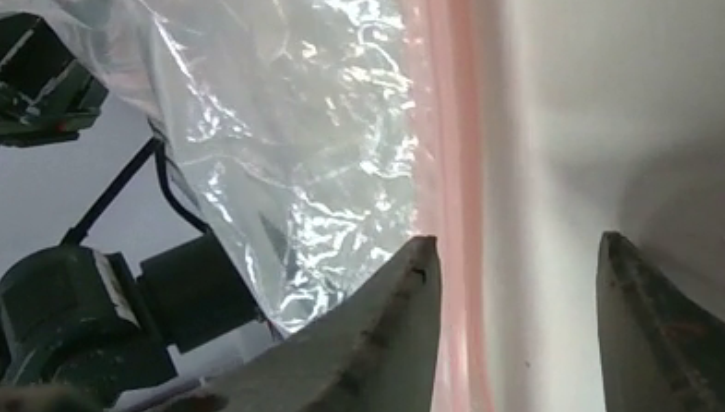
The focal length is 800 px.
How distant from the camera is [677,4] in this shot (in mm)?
108

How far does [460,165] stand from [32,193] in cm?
65.8

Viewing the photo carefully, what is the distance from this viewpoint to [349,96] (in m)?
0.203

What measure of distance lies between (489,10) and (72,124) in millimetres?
286

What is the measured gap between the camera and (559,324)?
183 millimetres

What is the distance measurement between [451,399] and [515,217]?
0.182 feet

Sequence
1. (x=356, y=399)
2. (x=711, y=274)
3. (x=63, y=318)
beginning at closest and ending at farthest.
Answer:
1. (x=356, y=399)
2. (x=711, y=274)
3. (x=63, y=318)

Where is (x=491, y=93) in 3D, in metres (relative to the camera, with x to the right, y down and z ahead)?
(0.028, -0.024, 0.169)

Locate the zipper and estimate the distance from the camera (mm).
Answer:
(443,74), 174 mm

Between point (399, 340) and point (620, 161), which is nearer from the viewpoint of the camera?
point (399, 340)

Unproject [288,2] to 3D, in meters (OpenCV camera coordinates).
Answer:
(-0.018, -0.051, 0.206)

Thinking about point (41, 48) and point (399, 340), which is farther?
point (41, 48)

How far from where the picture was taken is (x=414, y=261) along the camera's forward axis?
12.7 cm

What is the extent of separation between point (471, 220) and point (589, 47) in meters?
0.071

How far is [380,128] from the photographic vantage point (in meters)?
0.199

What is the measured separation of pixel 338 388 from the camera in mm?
80

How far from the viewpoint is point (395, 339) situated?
100mm

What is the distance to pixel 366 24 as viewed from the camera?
0.613ft
